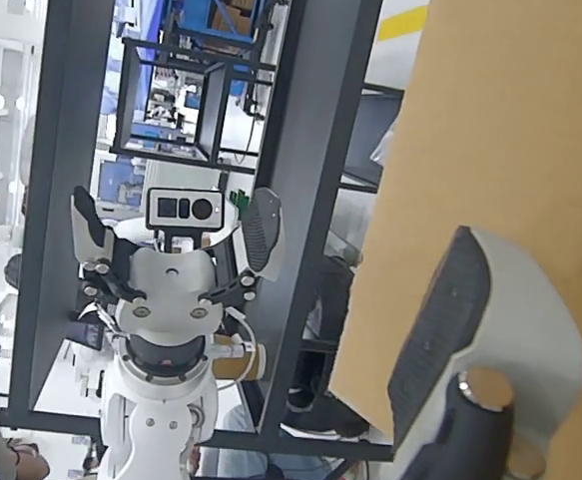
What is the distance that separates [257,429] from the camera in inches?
26.20

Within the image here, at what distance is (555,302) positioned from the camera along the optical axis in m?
0.085

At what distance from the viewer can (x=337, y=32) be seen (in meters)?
0.613

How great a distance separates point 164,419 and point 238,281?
15.0cm

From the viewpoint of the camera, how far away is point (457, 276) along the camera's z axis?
93mm

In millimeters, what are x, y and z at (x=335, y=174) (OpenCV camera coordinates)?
(49, -69, 587)

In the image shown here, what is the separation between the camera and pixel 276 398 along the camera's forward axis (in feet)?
2.113

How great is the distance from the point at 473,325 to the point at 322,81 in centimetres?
60.2

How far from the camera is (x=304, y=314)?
2.047 ft

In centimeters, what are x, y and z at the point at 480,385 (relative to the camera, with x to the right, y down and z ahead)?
(2.7, 2.2, 7.5)

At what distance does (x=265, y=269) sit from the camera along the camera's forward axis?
0.947ft

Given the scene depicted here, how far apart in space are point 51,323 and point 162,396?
352 mm

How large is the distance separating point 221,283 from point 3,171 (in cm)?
599.4

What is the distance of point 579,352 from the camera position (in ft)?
0.270

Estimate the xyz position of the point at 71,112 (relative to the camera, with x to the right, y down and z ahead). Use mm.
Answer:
(-281, -153, 572)

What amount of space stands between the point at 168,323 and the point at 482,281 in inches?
10.58

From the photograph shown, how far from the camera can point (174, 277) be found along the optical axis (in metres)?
0.318
